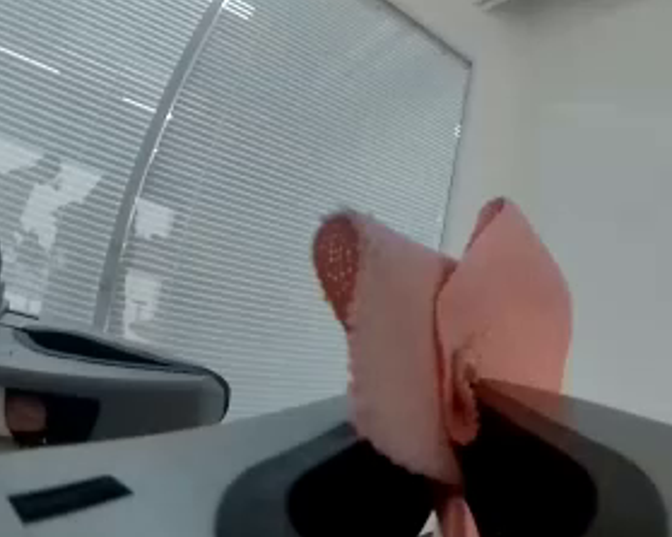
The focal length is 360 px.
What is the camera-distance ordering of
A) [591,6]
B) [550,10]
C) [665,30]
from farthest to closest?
[550,10] → [591,6] → [665,30]

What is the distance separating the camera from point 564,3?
1238 millimetres

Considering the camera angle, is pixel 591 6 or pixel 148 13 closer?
pixel 148 13

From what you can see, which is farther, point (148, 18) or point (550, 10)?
point (550, 10)

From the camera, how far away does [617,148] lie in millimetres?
994

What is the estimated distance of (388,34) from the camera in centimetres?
125.4

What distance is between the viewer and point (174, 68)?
40.32 inches

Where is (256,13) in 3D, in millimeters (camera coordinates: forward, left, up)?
(1077, 318, 822)

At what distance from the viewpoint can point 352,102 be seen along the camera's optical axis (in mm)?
1246

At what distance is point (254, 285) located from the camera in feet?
3.938

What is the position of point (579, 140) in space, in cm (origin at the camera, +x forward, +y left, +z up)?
(115.0, -94.2, 49.4)

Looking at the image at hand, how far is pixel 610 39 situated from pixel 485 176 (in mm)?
841

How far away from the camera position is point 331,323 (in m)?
1.309

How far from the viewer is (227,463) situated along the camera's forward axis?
7.2cm

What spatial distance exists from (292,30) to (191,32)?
0.336m

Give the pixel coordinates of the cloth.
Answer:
(444, 304)

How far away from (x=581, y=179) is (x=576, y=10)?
2.957ft

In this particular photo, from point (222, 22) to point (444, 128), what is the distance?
0.931 m
